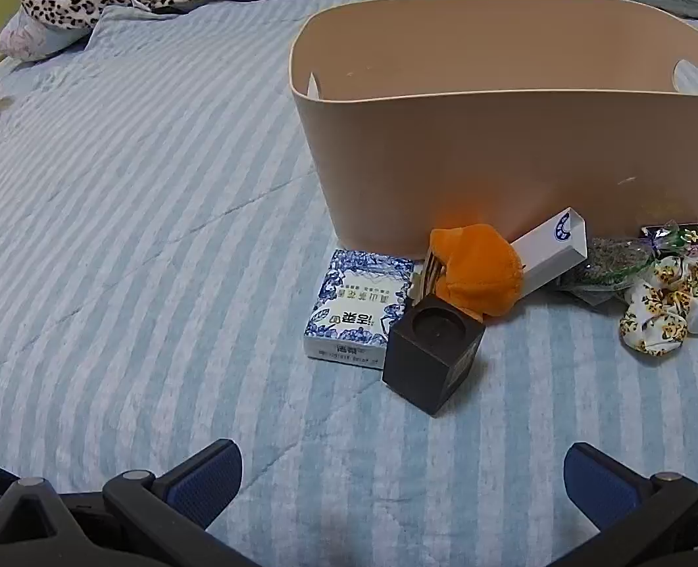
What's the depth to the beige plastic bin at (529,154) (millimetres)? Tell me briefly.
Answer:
224 millimeters from the camera.
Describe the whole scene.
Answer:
A large open bin stands on a striped bed cover, with small boxes, a soft fuzzy item and some patterned fabric in front of it. Two gripper fingers reach in from the bottom corners. Some patterned bedding is visible at the top left.
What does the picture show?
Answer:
A gripper faces a group of small items lying beside a large bin on a striped bed cover.
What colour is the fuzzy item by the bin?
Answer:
It is orange.
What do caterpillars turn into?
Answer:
Caterpillars turn into butterflies or moths.
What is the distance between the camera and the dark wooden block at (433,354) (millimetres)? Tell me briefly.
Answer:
That's 202 millimeters.
